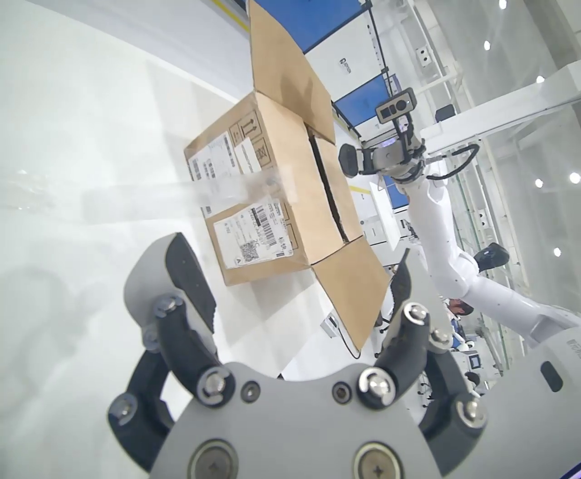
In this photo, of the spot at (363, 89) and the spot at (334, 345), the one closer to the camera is the spot at (334, 345).
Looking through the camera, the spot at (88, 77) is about 251 millimeters away.
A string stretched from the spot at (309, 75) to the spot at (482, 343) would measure 6085 millimeters.
